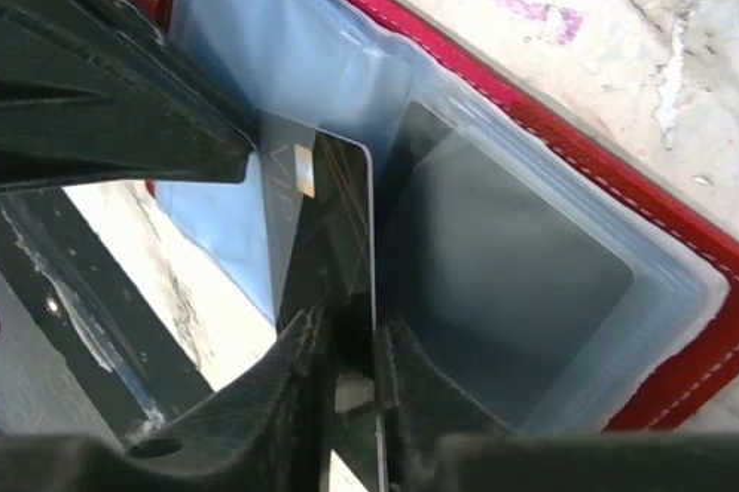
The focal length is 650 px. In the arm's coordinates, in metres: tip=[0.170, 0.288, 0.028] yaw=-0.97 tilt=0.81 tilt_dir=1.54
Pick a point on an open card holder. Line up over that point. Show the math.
Open card holder: pixel (726, 309)
Spot straight below the gripper: (398, 295)
Offset right in the image ≈ 0.072 m
Offset up in the image ≈ 0.023 m (measured in the arm's xy plane; from this camera angle, the point appears below the landing spot)
Image right, in the arm's axes = (cos(yaw), sin(yaw)) = (cos(-0.97), sin(-0.97)) = (0.565, -0.825)
Image up, in the arm's axes = (-sin(yaw), cos(yaw)) = (0.825, 0.565)
Move = offset right × image right + offset up × image up = 0.072 × (0.565, -0.825) + 0.023 × (0.825, 0.565) = (0.060, -0.046) m
Target = tip + move = (0.170, 0.288) + (0.060, -0.046) = (0.230, 0.242) m
Length of the move = √(0.060² + (-0.046)²) = 0.076 m
Already lined up (within 0.02 m)? 0.076 ≥ 0.02, so no
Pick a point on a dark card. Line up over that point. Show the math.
Dark card: pixel (339, 220)
Spot straight below the gripper: (398, 295)
Offset right in the image ≈ -0.004 m
Offset up in the image ≈ 0.024 m
Image right, in the arm's axes = (cos(yaw), sin(yaw)) = (cos(-0.97), sin(-0.97)) = (0.565, -0.825)
Image up, in the arm's axes = (-sin(yaw), cos(yaw)) = (0.825, 0.565)
Move = offset right × image right + offset up × image up = -0.004 × (0.565, -0.825) + 0.024 × (0.825, 0.565) = (0.018, 0.017) m
Target = tip + move = (0.170, 0.288) + (0.018, 0.017) = (0.188, 0.305) m
Length of the move = √(0.018² + 0.017²) = 0.025 m
Already lined up (within 0.02 m)? 0.025 ≥ 0.02, so no
